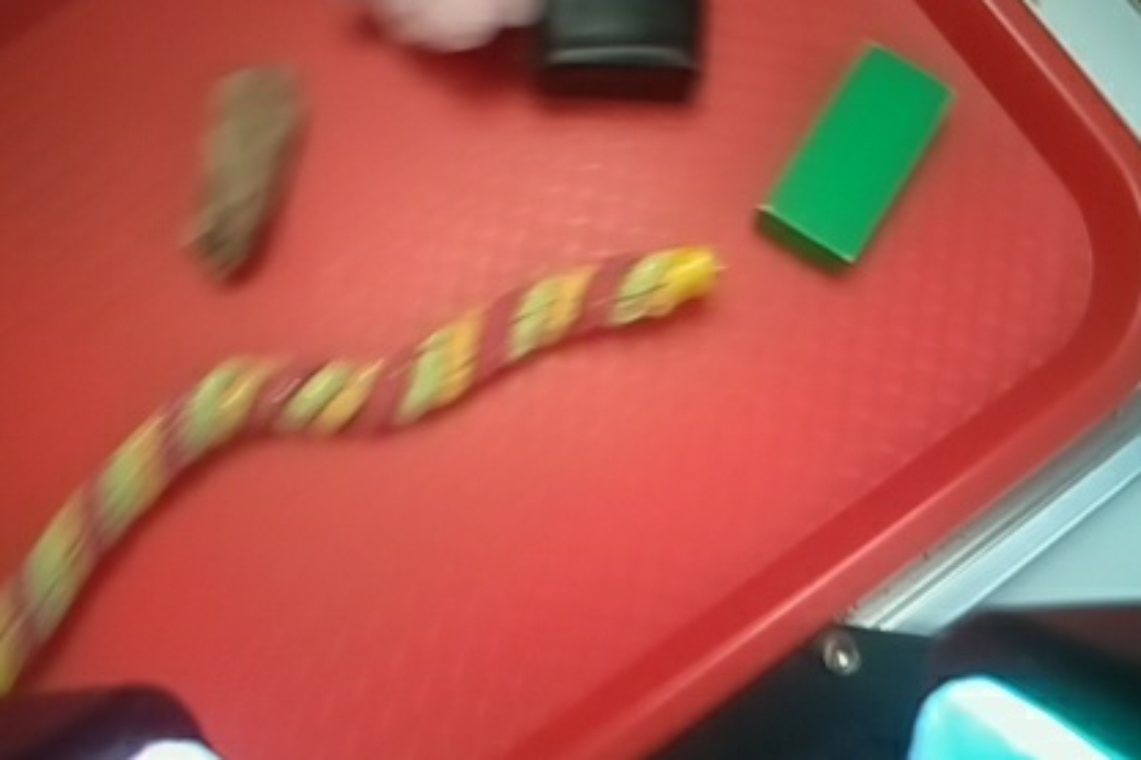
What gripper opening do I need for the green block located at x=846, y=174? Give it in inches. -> 1.2
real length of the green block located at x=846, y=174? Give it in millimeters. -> 66
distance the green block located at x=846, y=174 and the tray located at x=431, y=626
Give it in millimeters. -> 173
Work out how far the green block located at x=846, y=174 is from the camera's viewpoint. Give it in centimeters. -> 25.7
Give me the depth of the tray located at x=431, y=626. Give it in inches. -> 9.8
